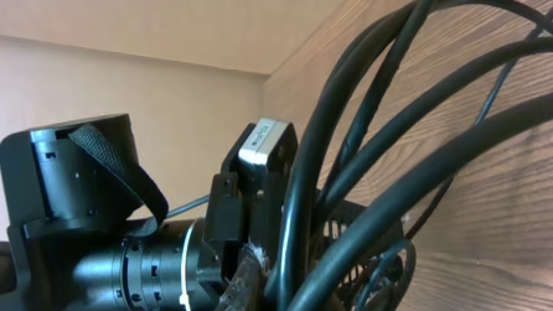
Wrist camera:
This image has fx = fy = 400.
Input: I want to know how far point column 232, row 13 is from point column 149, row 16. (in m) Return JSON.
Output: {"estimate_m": 0.147}
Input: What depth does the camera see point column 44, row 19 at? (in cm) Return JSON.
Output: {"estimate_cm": 71.6}
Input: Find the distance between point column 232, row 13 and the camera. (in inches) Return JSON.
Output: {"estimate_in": 26.3}
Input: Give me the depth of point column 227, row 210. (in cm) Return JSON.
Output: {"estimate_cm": 21.6}
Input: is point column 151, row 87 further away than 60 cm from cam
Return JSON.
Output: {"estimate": true}
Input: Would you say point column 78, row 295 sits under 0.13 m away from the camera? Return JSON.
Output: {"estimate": false}
